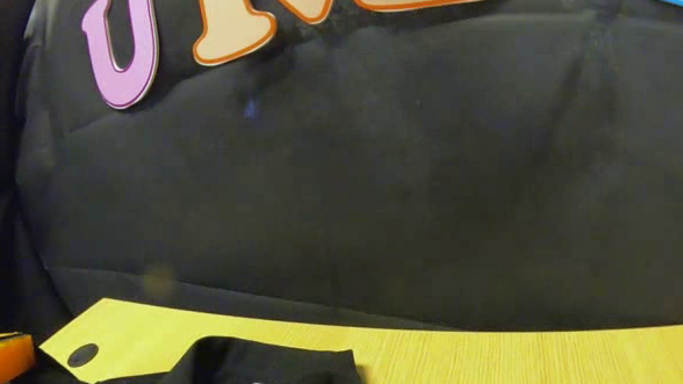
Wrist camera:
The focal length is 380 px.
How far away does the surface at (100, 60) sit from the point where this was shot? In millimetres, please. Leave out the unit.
569
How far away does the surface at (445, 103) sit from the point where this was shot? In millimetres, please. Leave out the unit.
348
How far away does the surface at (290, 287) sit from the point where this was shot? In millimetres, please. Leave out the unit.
480
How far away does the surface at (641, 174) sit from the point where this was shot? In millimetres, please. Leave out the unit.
274
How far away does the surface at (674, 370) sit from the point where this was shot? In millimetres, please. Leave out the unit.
167
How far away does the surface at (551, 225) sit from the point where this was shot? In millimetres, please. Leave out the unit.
323
